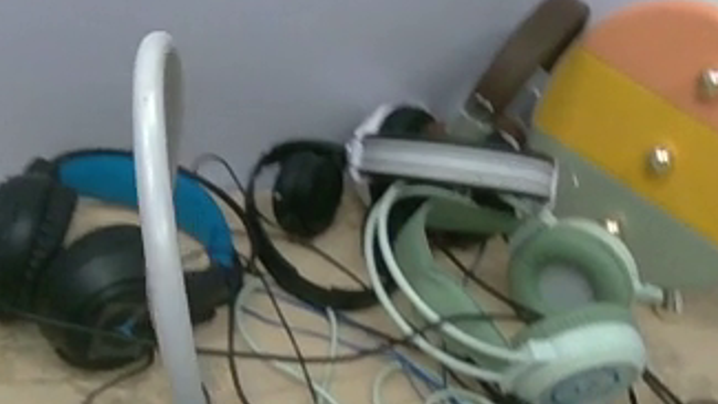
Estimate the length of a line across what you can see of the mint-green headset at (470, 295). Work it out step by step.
Actual size ≈ 20.6 cm
Edges: (366, 273), (638, 333)
Apparent size = sqrt((638 - 366)^2 + (333 - 273)^2) = 279 px
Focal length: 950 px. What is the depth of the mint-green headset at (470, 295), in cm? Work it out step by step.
Distance from the camera = focal length * actual size / apparent size = 950 * 20.6 / 279 = 70.1 cm
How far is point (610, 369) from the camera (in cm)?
67.5
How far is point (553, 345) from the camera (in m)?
0.667
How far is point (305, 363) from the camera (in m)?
0.707
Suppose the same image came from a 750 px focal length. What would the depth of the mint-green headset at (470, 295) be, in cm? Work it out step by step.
Distance from the camera = focal length * actual size / apparent size = 750 * 20.6 / 279 = 55.4 cm
